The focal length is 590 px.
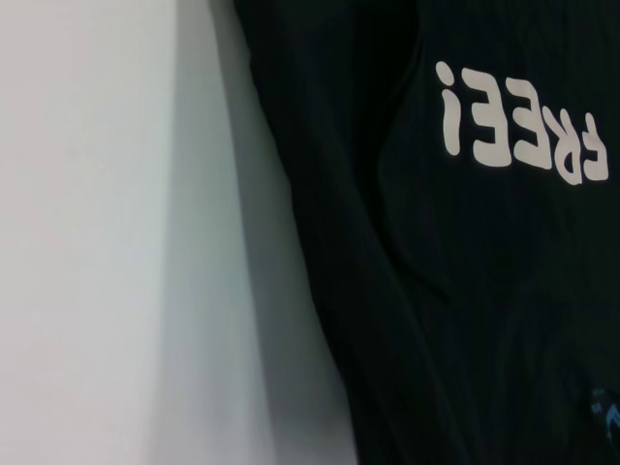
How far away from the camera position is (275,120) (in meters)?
0.22

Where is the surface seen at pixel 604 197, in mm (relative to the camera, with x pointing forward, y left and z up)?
(376, -190, 24)

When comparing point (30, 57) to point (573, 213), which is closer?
point (30, 57)

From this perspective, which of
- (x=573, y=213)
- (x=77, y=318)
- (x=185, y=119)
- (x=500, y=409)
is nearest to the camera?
(x=77, y=318)

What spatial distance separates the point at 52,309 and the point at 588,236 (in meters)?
0.30

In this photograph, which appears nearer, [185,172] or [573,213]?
[185,172]

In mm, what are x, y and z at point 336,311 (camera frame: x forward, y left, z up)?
(202, -11, -26)

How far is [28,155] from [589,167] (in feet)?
1.08

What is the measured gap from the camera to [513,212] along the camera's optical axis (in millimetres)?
308

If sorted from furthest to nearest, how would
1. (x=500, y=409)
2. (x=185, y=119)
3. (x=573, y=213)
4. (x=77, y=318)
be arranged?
(x=573, y=213) → (x=500, y=409) → (x=185, y=119) → (x=77, y=318)

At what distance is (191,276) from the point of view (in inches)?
7.49

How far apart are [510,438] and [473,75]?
18.2cm

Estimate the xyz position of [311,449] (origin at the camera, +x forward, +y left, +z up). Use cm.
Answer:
(20.4, -0.3, -7.4)

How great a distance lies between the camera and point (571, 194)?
13.79 inches

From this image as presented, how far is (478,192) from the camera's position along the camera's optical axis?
29.3cm

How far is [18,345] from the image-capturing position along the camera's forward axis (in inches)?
6.13

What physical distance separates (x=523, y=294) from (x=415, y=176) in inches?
3.44

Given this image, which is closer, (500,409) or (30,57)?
(30,57)

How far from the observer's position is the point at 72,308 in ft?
0.54

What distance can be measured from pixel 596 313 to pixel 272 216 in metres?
0.22

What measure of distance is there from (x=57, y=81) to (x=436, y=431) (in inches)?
6.21

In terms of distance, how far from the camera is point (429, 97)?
0.28 metres

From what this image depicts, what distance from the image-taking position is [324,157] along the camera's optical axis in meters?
0.21
